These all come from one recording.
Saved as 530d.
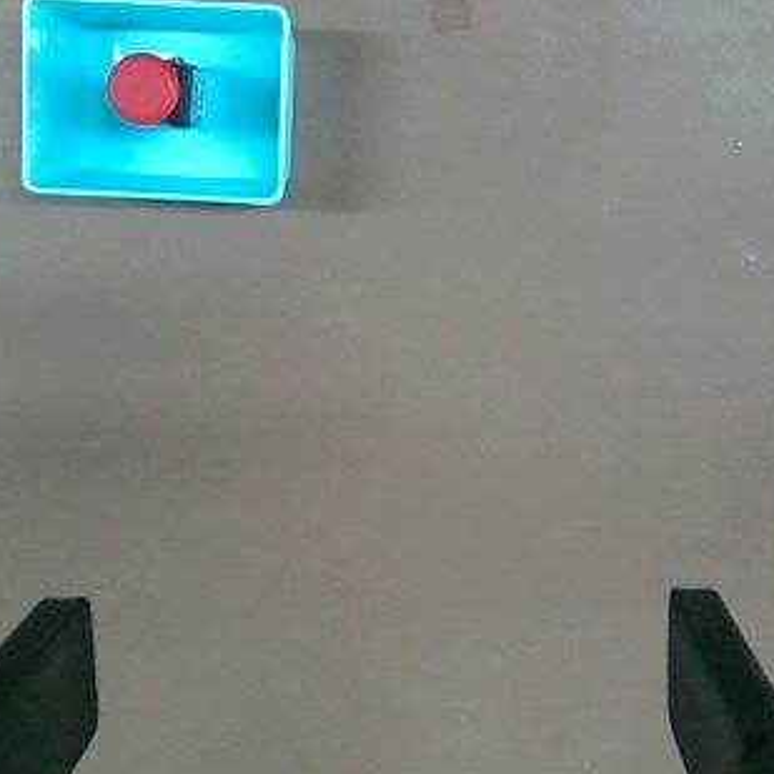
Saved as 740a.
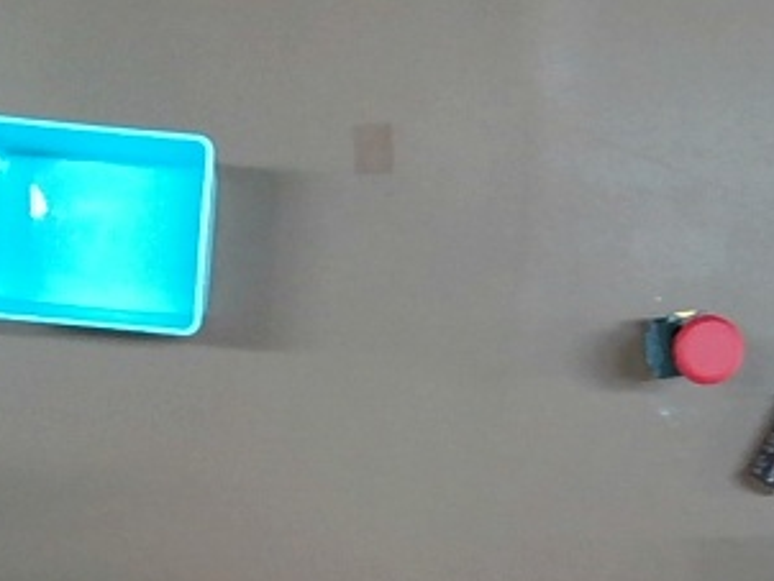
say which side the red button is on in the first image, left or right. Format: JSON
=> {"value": "left"}
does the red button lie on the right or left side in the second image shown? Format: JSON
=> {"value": "right"}
